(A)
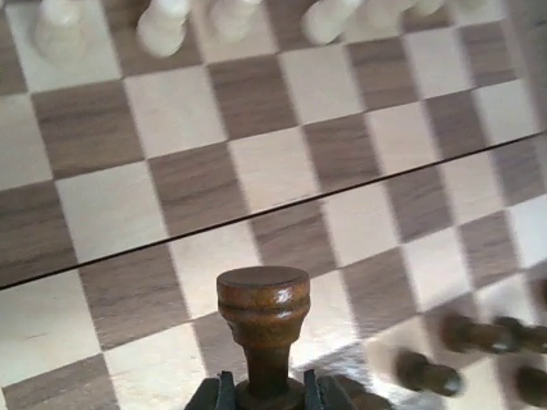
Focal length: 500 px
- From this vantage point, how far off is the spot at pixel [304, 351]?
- 18.7 cm from the camera.
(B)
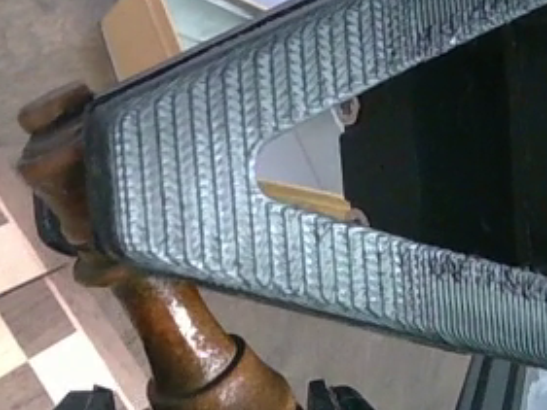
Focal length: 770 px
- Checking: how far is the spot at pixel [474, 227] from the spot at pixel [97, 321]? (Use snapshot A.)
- Looks like 16.2 cm.
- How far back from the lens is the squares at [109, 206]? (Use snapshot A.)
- The squares at [109, 206] sits about 16.8 cm away.
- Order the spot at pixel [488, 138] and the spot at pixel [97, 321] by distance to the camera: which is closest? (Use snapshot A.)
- That's the spot at pixel [97, 321].
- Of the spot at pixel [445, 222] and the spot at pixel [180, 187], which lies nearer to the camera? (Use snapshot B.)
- I'd say the spot at pixel [180, 187].
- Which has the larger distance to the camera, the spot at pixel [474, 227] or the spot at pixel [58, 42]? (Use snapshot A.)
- The farther one is the spot at pixel [474, 227].
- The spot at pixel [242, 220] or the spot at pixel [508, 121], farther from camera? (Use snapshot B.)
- The spot at pixel [508, 121] is the more distant one.
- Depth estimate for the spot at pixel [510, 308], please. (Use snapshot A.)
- Depth: 22.7 cm.
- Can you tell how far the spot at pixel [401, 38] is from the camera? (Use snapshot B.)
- Estimated at 7.9 cm.
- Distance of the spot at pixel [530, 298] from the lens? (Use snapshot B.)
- 8.5 cm, roughly.
